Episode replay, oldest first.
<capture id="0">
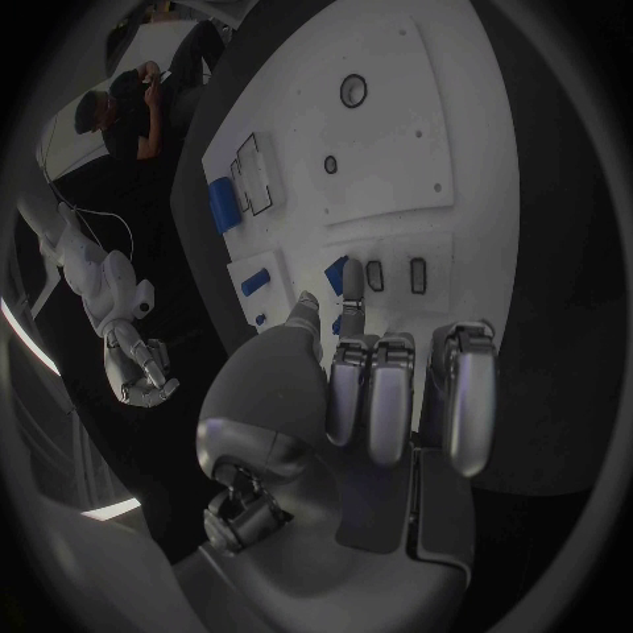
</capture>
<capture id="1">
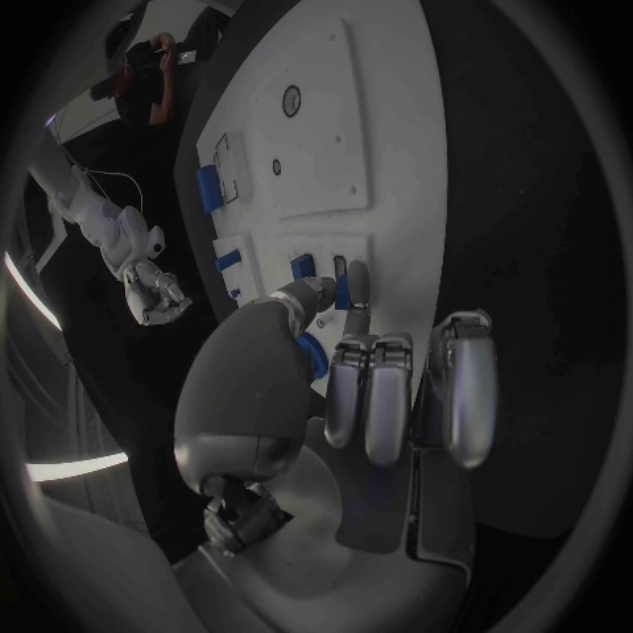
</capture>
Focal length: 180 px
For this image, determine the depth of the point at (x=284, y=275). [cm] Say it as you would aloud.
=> Twenty-one centimetres.
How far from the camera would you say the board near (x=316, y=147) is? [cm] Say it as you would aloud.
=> Eleven centimetres.
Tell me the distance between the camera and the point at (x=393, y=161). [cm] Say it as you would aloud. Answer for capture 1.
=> Nine centimetres.
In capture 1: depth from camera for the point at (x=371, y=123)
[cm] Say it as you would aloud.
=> Nine centimetres.
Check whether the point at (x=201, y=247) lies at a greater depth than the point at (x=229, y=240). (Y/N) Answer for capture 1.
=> Y.
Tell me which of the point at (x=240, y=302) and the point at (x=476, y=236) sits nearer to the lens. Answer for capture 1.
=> The point at (x=476, y=236).
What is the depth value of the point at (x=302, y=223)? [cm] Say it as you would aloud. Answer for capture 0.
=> Eighteen centimetres.
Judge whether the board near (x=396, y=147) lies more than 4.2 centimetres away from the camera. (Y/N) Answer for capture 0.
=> Y.
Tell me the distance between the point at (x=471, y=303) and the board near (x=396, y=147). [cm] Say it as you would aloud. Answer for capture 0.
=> Eleven centimetres.
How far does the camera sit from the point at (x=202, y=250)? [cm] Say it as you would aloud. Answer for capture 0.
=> Forty-one centimetres.
